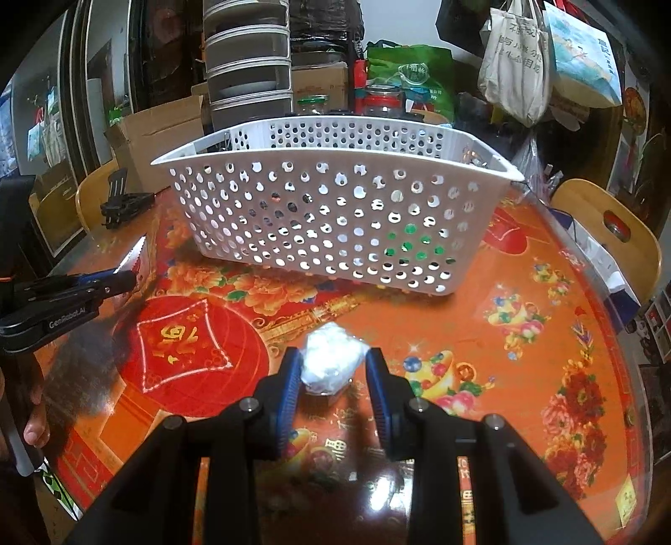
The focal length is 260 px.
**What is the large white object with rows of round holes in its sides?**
A plastic basket

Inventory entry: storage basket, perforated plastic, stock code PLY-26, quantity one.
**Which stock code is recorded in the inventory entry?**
PLY-26

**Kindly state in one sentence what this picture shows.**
The picture shows a two-fingered gripper positioned around a crumpled white wad above a brightly patterned table, with a white plastic basket behind it.

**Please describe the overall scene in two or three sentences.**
A pair of dark gripper fingers reaches over a glossy orange-red table decorated with flowers and fruit, with a small crumpled white wad between the fingertips. A white perforated plastic basket stands farther back on the table. Behind it are cardboard boxes, stacked plastic containers, wooden chairs and hanging bags in a cluttered room.

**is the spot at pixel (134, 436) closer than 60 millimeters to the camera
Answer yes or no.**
no

